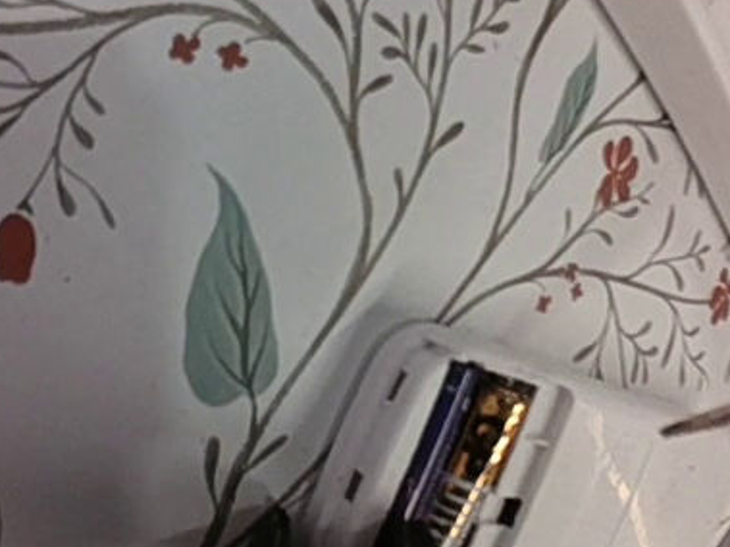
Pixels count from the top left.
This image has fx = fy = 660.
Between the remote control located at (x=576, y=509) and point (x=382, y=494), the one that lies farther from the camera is the remote control located at (x=576, y=509).
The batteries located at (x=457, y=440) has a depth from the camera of 9.9 centimetres.
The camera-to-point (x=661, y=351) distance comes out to 15.8 centimetres.
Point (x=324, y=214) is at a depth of 9.3 centimetres.
